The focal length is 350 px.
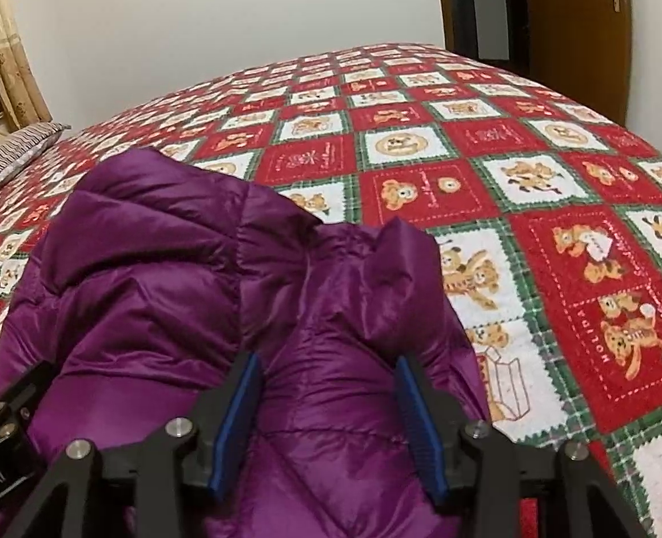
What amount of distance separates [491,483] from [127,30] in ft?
7.731

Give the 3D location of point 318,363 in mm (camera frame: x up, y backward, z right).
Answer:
(-31, -113, -4)

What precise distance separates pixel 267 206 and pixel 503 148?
0.259 meters

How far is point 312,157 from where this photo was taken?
33.7 centimetres

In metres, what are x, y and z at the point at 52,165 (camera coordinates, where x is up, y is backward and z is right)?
(0.292, -0.717, -0.767)

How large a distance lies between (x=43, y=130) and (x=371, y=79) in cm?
146.6

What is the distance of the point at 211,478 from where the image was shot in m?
0.061

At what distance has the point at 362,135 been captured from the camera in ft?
1.182

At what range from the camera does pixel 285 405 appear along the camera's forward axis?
0.102m

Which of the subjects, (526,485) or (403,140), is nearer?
(526,485)

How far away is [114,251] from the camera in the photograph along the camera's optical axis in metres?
0.121

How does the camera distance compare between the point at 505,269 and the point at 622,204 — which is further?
the point at 622,204

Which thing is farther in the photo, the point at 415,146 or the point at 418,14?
the point at 418,14

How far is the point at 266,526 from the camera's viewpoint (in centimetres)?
6.7

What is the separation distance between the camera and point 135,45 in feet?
5.017

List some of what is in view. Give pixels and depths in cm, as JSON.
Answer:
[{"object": "jacket", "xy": [197, 296], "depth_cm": 12.1}]

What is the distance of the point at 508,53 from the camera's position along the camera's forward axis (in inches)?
122.97

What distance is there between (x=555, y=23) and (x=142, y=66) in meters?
2.637
